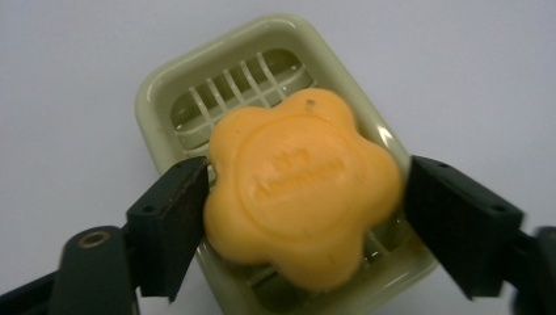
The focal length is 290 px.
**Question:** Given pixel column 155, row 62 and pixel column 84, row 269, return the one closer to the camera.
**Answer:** Pretty sure it's pixel column 84, row 269.

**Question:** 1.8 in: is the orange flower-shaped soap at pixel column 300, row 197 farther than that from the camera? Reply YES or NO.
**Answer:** YES

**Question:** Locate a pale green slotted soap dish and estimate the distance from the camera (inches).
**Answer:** column 164, row 97, 4.8 in

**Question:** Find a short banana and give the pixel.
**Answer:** I can't tell, because I don't see any short banana.

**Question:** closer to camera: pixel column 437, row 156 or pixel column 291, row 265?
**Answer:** Pretty sure it's pixel column 291, row 265.

